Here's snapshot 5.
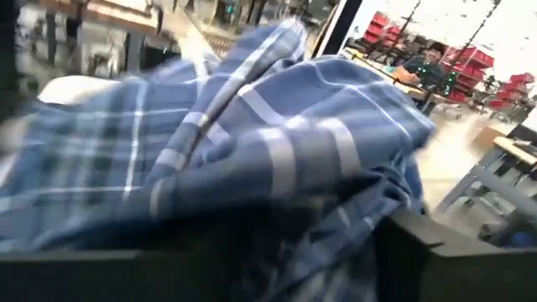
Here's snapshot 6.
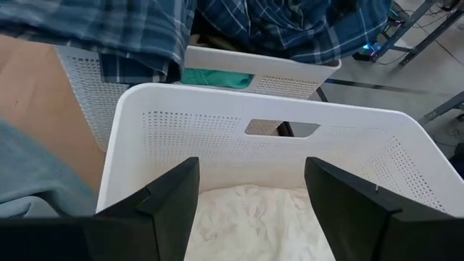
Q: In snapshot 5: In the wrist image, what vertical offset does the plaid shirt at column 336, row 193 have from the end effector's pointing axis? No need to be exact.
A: 2 centimeters up
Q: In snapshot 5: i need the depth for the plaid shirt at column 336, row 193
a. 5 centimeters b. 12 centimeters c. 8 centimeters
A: c
